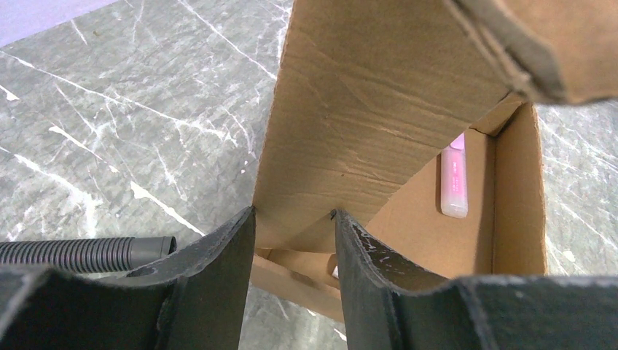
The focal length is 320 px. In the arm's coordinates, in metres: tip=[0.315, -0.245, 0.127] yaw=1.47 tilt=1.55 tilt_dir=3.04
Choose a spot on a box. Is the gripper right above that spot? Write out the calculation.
Box: at (404, 72)
Where the gripper would land: (295, 213)
Error right in the image ≈ 0.026 m
Error up in the image ≈ -0.004 m
Image right, in the arm's axes = (cos(yaw), sin(yaw)) = (cos(1.47), sin(1.47)) = (0.101, 0.995)
Image up, in the arm's axes = (-sin(yaw), cos(yaw)) = (-0.995, 0.101)
Move = error right × image right + error up × image up = 0.026 × (0.101, 0.995) + (-0.004) × (-0.995, 0.101) = (0.007, 0.025) m
New position = tip + move = (0.315, -0.245) + (0.007, 0.025) = (0.322, -0.220) m
Length of the move = √(0.007² + 0.025²) = 0.026 m
Lined up (within 0.02 m)? 0.026 ≥ 0.02, so no
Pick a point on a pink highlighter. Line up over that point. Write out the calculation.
Pink highlighter: at (453, 187)
Where the gripper would land: (295, 213)
Error right in the image ≈ 0.147 m
Error up in the image ≈ 0.095 m
Image right, in the arm's axes = (cos(yaw), sin(yaw)) = (cos(1.47), sin(1.47)) = (0.101, 0.995)
Image up, in the arm's axes = (-sin(yaw), cos(yaw)) = (-0.995, 0.101)
Move = error right × image right + error up × image up = 0.147 × (0.101, 0.995) + 0.095 × (-0.995, 0.101) = (-0.080, 0.156) m
New position = tip + move = (0.315, -0.245) + (-0.080, 0.156) = (0.235, -0.089) m
Length of the move = √((-0.080)² + 0.156²) = 0.175 m
Lined up already (within 0.02 m)? 0.175 ≥ 0.02, so no
